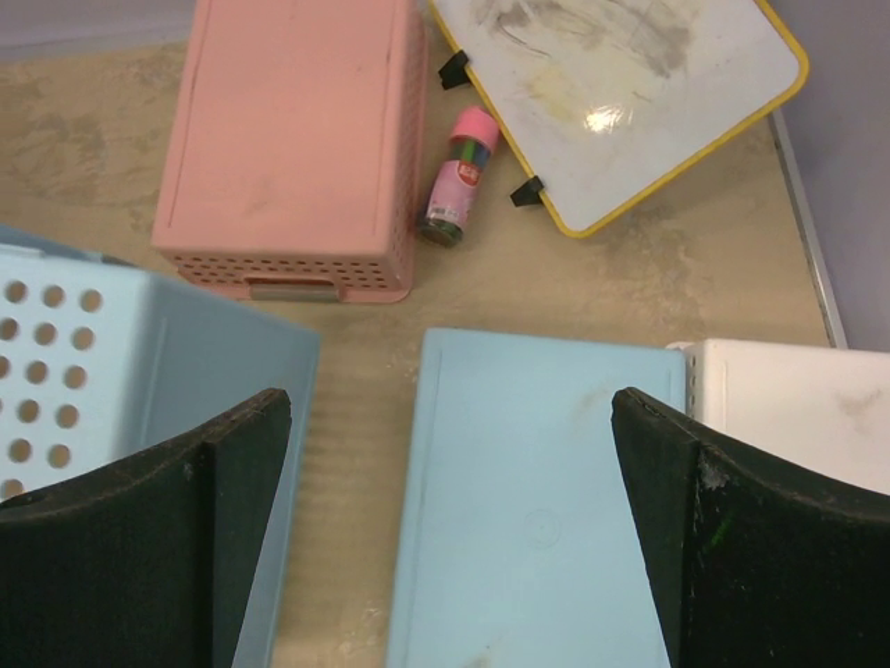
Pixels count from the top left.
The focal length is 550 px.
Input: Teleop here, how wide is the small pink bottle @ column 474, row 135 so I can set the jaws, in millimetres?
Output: 34
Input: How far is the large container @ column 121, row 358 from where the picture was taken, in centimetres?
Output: 20.4
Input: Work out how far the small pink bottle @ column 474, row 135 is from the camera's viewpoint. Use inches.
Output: 19.1
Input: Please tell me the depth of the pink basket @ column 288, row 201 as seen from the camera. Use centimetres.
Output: 43.0
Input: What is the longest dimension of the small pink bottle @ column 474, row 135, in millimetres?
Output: 129
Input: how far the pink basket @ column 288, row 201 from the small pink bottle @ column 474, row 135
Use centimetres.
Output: 17.5
